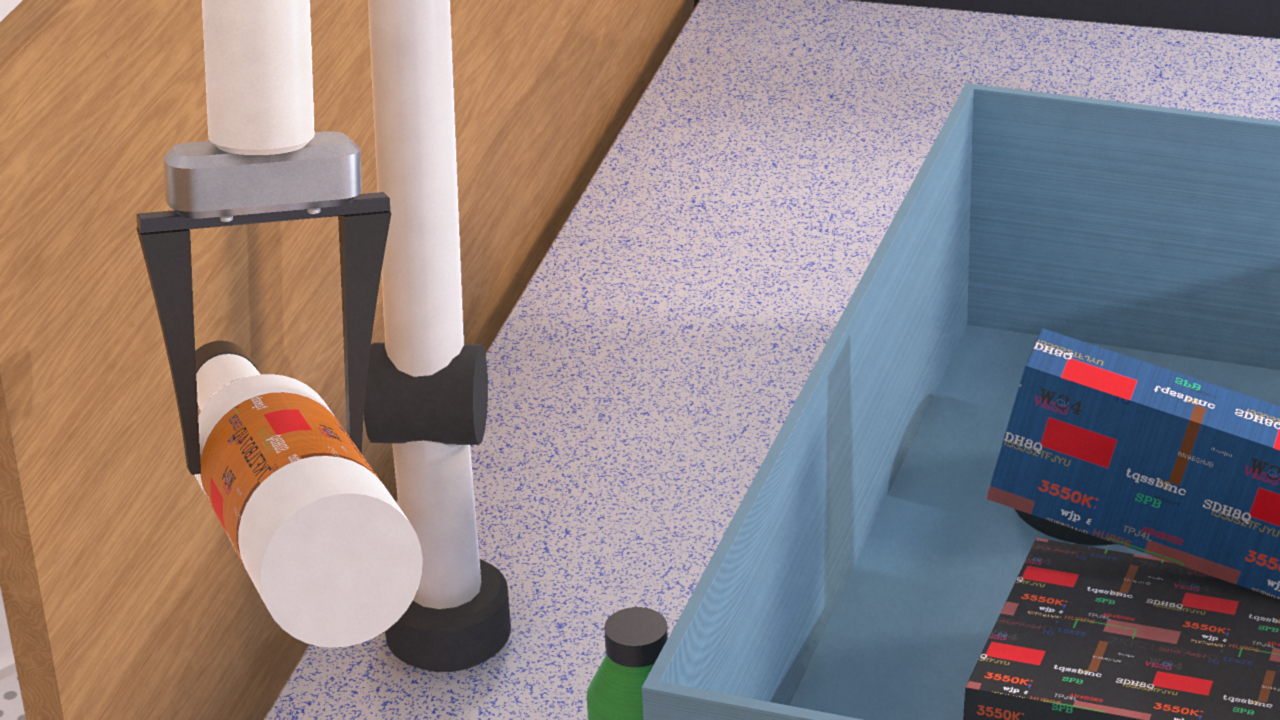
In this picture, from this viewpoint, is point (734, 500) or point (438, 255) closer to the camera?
point (438, 255)

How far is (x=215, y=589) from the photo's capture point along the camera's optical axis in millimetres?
1507

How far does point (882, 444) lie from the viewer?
1.664 metres

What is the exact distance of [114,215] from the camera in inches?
52.69

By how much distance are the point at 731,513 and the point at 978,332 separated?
9.57 inches

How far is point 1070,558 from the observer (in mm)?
1544

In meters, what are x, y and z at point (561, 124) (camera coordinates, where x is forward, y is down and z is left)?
(2.004, -0.161, 0.054)

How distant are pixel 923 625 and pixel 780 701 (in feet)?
0.375

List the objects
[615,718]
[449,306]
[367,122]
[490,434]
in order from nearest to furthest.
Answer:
1. [615,718]
2. [449,306]
3. [367,122]
4. [490,434]

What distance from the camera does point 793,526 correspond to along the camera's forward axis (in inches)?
58.70

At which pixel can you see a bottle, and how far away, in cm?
(301, 504), 105.2 cm

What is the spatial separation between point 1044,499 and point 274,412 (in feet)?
1.703

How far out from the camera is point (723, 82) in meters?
2.151

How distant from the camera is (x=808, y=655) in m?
1.566

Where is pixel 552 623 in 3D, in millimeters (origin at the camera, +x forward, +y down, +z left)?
(1612, 145, 48)

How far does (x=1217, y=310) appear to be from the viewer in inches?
70.30

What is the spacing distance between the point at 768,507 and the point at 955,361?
408 mm
